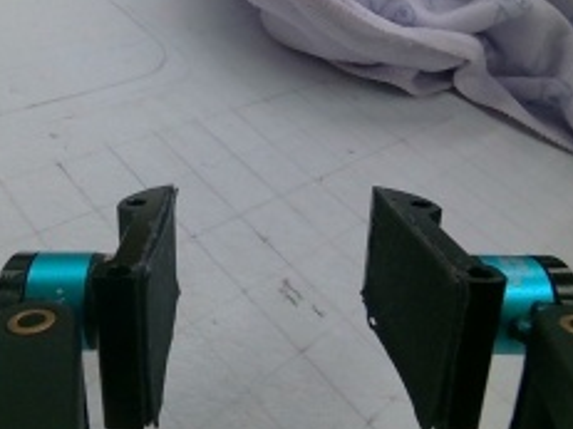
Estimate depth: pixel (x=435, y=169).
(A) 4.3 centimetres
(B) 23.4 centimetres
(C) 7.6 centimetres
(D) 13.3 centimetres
B
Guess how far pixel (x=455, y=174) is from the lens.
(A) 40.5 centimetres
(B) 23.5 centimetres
B
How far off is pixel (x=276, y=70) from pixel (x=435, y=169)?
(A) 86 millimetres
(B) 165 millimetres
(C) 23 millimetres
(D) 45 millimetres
A
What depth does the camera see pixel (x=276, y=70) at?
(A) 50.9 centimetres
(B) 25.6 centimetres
B
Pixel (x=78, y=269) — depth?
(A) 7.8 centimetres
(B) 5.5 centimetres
A
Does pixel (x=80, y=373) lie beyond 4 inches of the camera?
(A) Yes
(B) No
B
